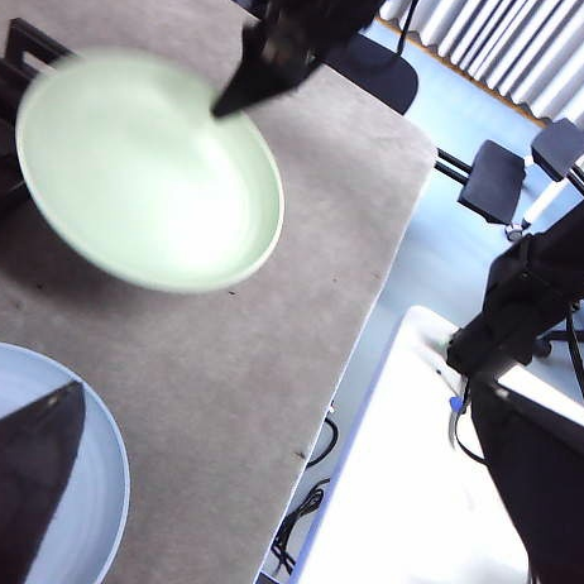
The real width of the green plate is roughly 20.4 centimeters.
